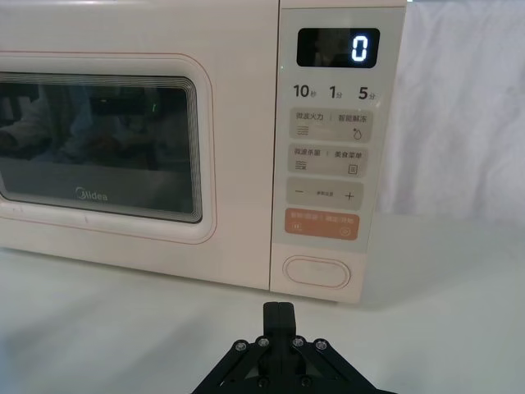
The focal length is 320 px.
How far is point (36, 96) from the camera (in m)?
0.28
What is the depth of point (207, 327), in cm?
27.3
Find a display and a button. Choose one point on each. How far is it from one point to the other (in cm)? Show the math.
Display: pixel (345, 48), depth ≈ 21.0 cm
Button: pixel (340, 194), depth ≈ 24.8 cm
Difference across the image ≈ 9.5 cm
Depth difference = 24.8 - 21.0 = 3.8 cm
Straight-line distance = sqrt(difference across the image^2 + depth difference^2) = sqrt(9.5^2 + 3.8^2) = 10.2 cm
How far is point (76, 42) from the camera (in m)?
0.25
